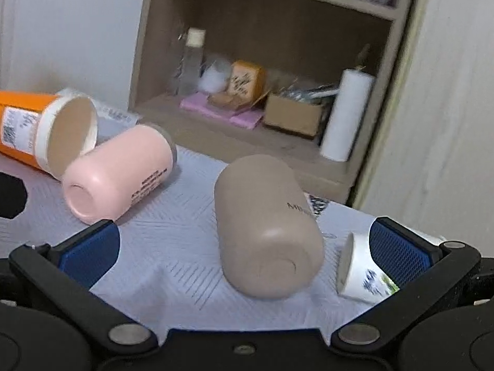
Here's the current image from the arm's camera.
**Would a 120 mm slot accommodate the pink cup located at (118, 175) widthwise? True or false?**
True.

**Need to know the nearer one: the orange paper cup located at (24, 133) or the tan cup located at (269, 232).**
tan cup

